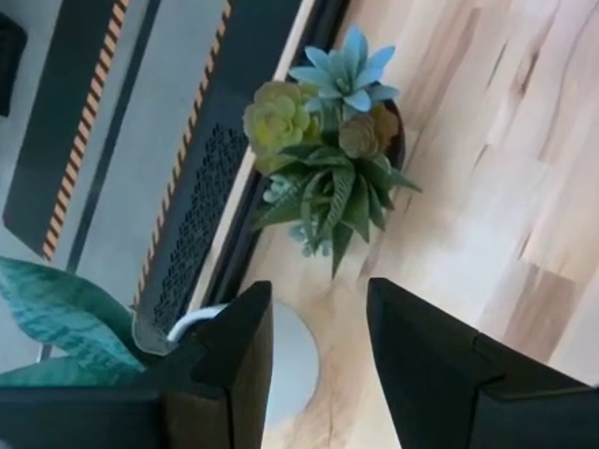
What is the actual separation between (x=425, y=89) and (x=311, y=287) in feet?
0.565

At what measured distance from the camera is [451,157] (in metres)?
0.308

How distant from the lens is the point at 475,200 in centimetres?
29.9

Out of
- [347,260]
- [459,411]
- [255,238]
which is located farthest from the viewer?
[255,238]

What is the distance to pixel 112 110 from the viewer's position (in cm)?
177.7

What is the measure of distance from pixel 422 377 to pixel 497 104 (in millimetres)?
268

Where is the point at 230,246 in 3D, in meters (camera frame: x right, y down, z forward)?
(-0.059, 0.019, 0.373)

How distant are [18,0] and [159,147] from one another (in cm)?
140.3

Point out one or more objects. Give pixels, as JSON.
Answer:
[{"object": "small succulent plant", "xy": [331, 136]}]

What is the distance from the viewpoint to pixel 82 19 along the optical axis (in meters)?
1.900

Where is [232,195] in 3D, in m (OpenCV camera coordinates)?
(-0.060, -0.026, 0.385)

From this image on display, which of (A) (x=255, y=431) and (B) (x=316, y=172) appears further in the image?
(B) (x=316, y=172)

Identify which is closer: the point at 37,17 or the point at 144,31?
the point at 144,31

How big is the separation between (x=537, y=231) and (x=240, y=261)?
0.223 meters

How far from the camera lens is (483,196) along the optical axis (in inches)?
11.68

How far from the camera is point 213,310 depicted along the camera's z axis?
1.025 ft

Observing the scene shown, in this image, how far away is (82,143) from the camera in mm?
1866

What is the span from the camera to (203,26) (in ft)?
5.120
